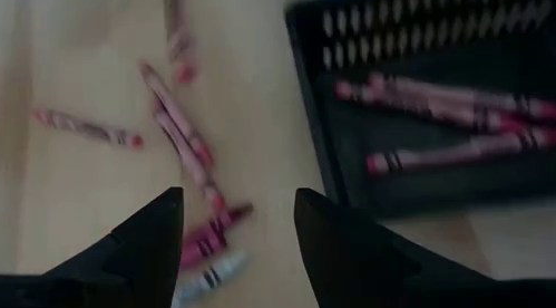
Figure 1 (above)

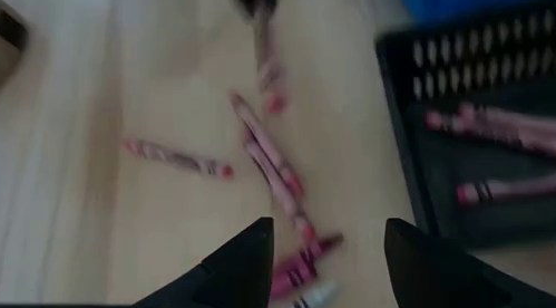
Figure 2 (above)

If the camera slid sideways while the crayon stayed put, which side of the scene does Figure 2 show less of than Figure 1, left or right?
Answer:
right
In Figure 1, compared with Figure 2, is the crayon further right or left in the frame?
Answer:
left
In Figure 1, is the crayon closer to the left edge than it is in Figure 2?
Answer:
yes
